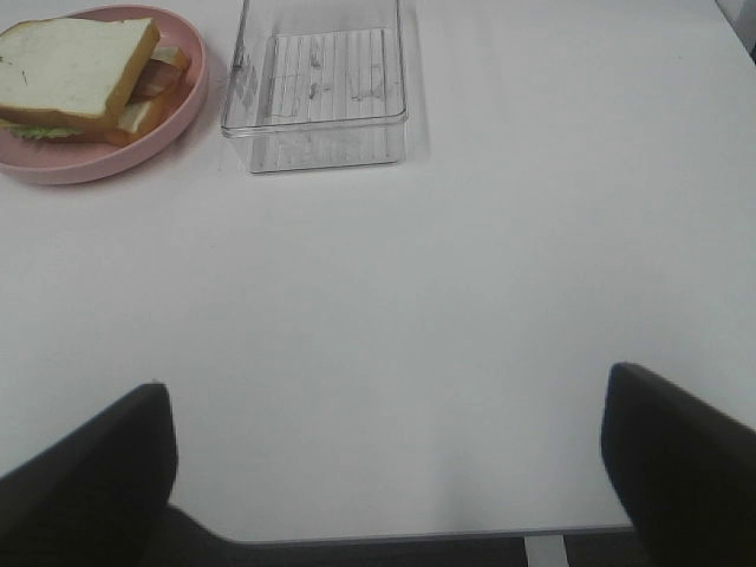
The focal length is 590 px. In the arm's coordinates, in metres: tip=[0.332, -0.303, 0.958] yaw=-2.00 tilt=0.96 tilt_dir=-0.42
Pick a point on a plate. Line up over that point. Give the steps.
Plate: pixel (36, 162)
Going straight down, the gripper lands at: (378, 564)
Gap right in the picture ≈ -0.261 m
Gap up in the picture ≈ 0.285 m
Picture right, in the arm's axes = (cos(yaw), sin(yaw)) = (cos(-2.00), sin(-2.00)) = (-0.416, -0.909)
Picture up, in the arm's axes = (-sin(yaw), cos(yaw)) = (0.909, -0.416)
Move = gap right · picture right + gap up · picture up = -0.261 · (-0.416, -0.909) + 0.285 · (0.909, -0.416) = (0.368, 0.119) m
Target = tip + move = (0.332, -0.303) + (0.368, 0.119) = (0.700, -0.184) m
Distance to move = √(0.368² + 0.119²) = 0.387 m
Lined up to begin with (within 0.02 m)? 0.387 ≥ 0.02, so no
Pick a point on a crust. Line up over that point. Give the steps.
Crust: pixel (92, 123)
Going straight down, the gripper lands at: (378, 564)
Gap right in the picture ≈ -0.208 m
Gap up in the picture ≈ 0.294 m
Picture right, in the arm's axes = (cos(yaw), sin(yaw)) = (cos(-2.00), sin(-2.00)) = (-0.416, -0.909)
Picture up, in the arm's axes = (-sin(yaw), cos(yaw)) = (0.909, -0.416)
Move = gap right · picture right + gap up · picture up = -0.208 · (-0.416, -0.909) + 0.294 · (0.909, -0.416) = (0.354, 0.067) m
Target = tip + move = (0.332, -0.303) + (0.354, 0.067) = (0.686, -0.236) m
Distance to move = √(0.354² + 0.067²) = 0.360 m
Lined up to begin with (within 0.02 m)? 0.360 ≥ 0.02, so no
